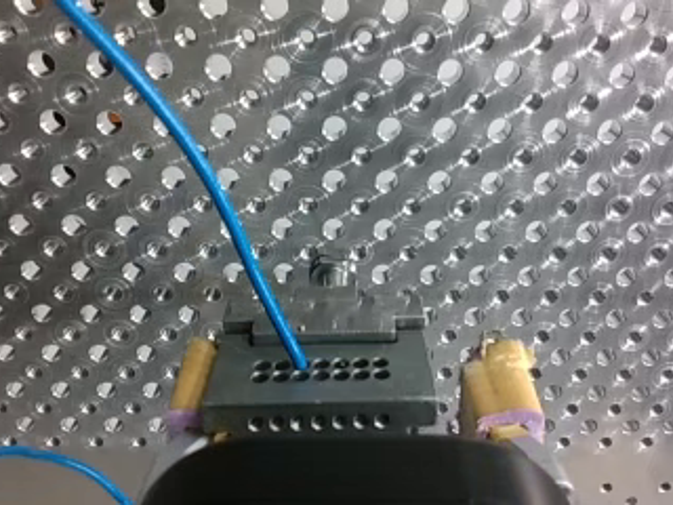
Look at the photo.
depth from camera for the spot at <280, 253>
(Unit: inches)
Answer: 10 in, roughly.
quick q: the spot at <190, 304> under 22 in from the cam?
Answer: yes
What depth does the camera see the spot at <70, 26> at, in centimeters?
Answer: Roughly 22 cm.
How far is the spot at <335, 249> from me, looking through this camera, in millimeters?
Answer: Roughly 253 mm.
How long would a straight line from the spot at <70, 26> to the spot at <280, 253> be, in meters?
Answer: That's roughly 0.11 m.
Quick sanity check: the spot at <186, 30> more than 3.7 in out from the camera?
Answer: yes
